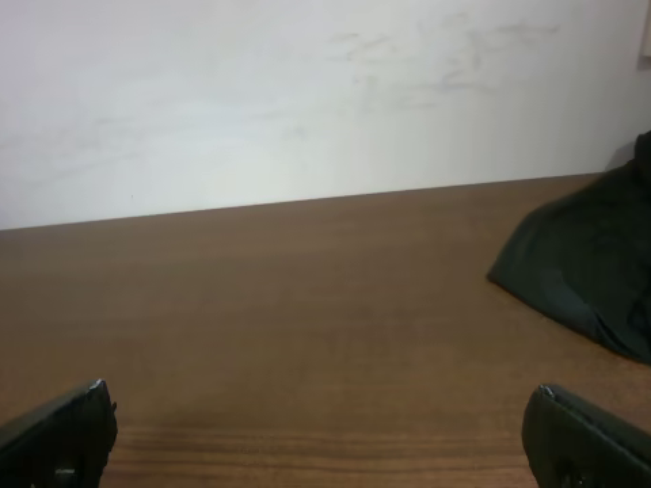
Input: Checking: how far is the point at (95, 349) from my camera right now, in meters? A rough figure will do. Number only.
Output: 0.40
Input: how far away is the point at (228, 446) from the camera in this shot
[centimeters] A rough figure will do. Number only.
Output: 29
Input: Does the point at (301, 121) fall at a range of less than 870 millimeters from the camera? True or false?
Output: True
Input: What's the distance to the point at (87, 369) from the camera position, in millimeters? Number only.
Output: 374
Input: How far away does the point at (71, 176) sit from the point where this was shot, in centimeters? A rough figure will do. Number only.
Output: 64
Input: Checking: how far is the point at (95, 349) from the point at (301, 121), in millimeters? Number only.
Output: 363
